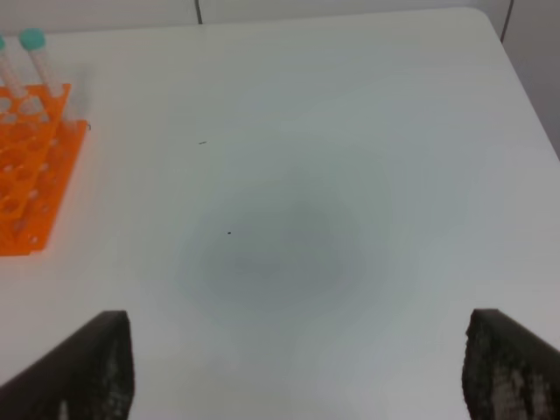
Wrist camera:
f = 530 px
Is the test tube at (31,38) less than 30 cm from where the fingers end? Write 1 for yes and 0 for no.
0
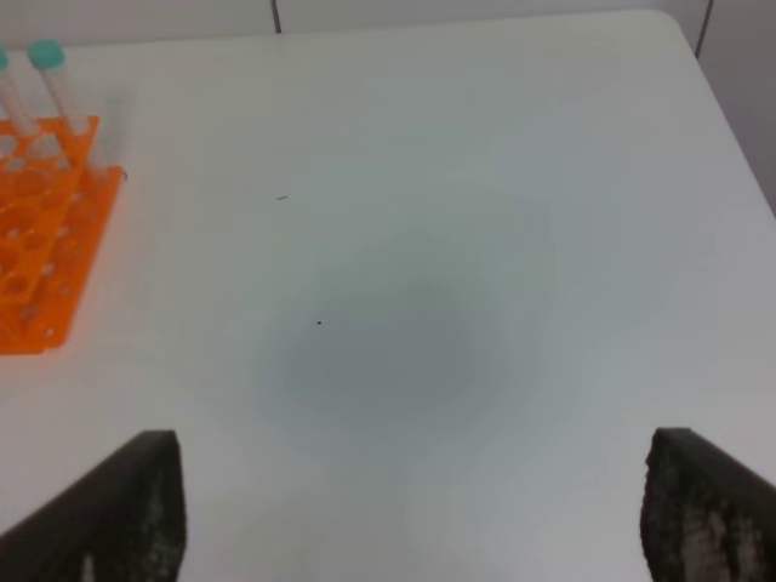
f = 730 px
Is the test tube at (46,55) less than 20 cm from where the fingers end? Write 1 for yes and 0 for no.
0
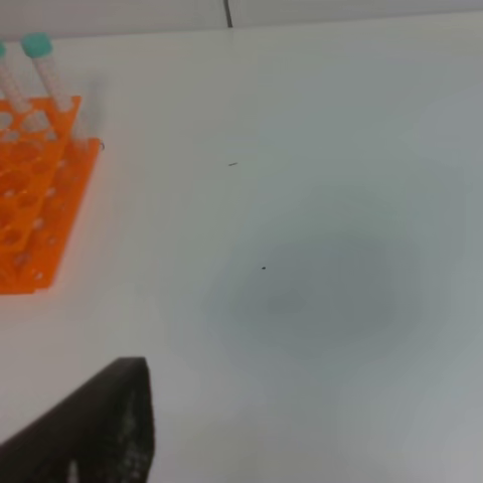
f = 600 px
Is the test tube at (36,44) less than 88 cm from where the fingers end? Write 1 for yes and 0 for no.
1
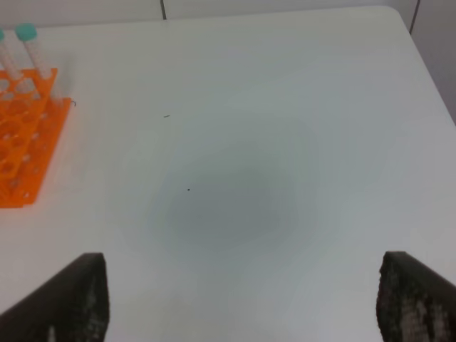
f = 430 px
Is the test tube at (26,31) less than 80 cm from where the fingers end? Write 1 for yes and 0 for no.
1
